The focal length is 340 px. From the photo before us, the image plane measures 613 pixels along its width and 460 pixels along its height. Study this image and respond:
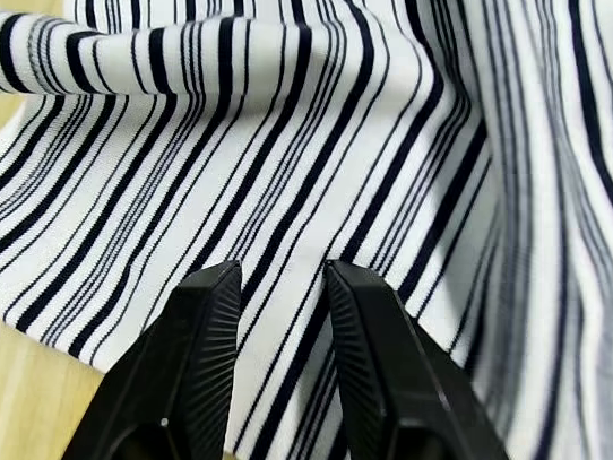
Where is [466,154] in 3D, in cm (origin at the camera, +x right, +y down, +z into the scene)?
(4.5, -2.1, 10.1)

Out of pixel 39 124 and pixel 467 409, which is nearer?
pixel 467 409

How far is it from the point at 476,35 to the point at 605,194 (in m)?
0.05

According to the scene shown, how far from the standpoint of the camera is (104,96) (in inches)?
4.93

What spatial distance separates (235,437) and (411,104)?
0.11 m

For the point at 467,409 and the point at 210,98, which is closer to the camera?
the point at 467,409

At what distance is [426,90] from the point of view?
10.5 cm

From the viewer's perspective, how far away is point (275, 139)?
0.372 feet

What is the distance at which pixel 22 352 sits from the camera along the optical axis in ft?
0.35

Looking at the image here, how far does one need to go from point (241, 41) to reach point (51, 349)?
115 millimetres

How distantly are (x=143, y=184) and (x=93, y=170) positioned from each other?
0.02 metres

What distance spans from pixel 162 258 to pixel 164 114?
51mm

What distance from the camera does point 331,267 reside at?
0.09 meters

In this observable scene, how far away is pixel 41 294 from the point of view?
11.1 centimetres

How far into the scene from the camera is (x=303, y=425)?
90mm

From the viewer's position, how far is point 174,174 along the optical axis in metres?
0.12

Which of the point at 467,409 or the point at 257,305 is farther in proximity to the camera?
the point at 257,305

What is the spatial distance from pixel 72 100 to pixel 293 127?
84mm

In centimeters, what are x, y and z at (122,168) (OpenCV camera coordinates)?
(-6.5, -2.2, 12.0)

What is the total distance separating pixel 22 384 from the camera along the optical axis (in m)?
0.10

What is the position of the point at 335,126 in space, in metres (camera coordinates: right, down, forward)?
(0.009, -0.032, 0.110)
